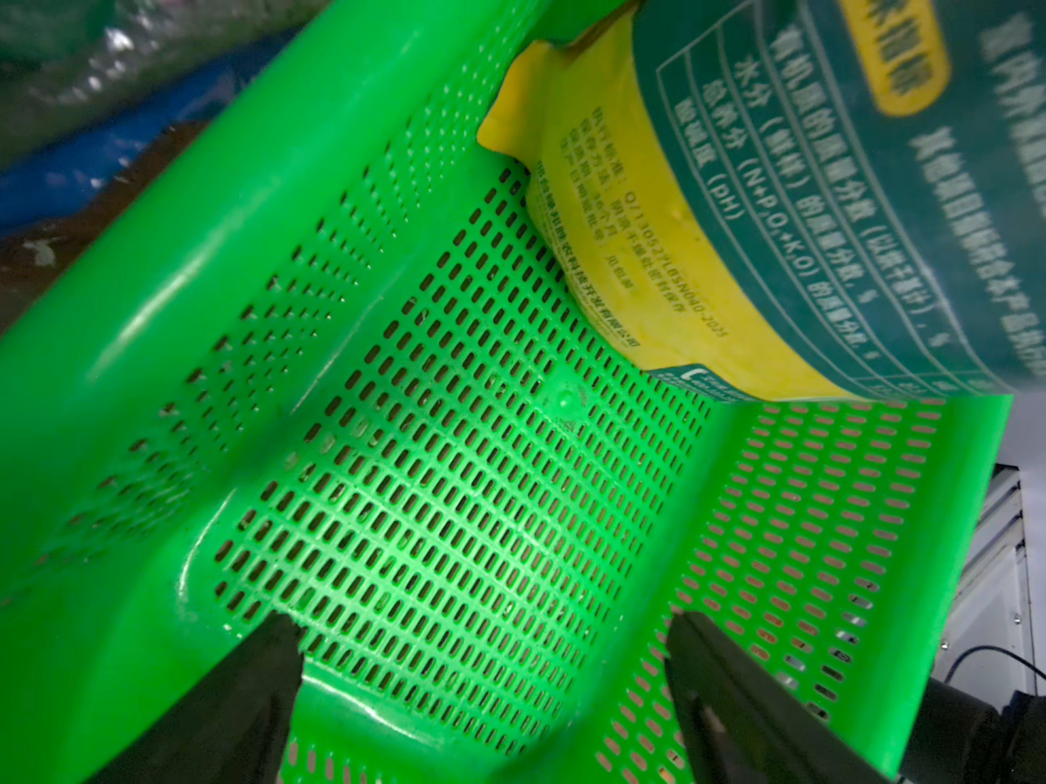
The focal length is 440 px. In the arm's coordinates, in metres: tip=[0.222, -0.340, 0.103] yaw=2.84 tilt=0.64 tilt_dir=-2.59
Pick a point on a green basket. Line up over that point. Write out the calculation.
Green basket: pixel (308, 409)
Spot straight below the gripper: (381, 525)
Offset right in the picture ≈ -0.026 m
Offset up in the picture ≈ 0.043 m
Picture right, in the arm's axes = (cos(yaw), sin(yaw)) = (cos(2.84), sin(2.84)) = (-0.955, 0.297)
Picture up, in the arm's axes = (-sin(yaw), cos(yaw)) = (-0.297, -0.955)
Move = offset right * picture right + offset up * picture up = -0.026 * (-0.955, 0.297) + 0.043 * (-0.297, -0.955) = (0.012, -0.049) m
Goal = tip + move = (0.222, -0.340) + (0.012, -0.049) = (0.234, -0.389) m
Length of the move = sqrt(0.012^2 + (-0.049)^2) = 0.050 m
Lined up already (within 0.02 m)? 0.050 >= 0.02, so no
